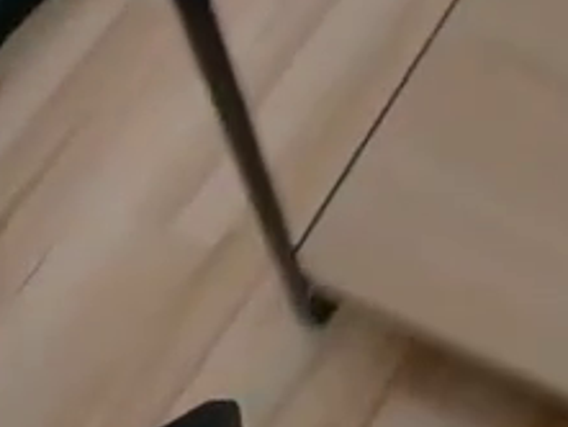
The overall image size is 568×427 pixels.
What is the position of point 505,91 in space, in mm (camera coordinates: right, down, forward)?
(87, -48, 323)

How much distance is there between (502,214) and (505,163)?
0.022m

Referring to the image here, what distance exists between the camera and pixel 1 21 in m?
0.425

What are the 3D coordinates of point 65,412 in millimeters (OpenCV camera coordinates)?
(-81, 76, 327)

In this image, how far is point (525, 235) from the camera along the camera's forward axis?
29.0cm

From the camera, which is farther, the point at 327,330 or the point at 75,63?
the point at 75,63

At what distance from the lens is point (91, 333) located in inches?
13.50

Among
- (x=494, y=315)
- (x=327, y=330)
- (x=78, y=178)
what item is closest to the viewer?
(x=494, y=315)

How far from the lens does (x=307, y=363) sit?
32.2 centimetres

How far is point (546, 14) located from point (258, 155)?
0.540ft

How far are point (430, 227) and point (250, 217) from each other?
0.090m

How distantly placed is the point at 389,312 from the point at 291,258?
0.039 m

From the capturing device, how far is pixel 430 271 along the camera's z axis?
0.954 ft

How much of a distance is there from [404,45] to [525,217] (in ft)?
0.426

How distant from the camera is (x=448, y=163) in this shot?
0.311 meters

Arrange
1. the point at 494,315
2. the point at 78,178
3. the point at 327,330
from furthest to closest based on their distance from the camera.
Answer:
the point at 78,178, the point at 327,330, the point at 494,315

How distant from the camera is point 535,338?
0.270m

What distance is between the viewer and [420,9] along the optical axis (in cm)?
40.5

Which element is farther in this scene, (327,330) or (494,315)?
(327,330)

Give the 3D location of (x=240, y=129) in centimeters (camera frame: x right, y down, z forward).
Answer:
(-1.0, -2.1, 22.8)

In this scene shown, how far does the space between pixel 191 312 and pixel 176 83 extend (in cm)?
11.5

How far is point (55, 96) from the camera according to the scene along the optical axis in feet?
1.334
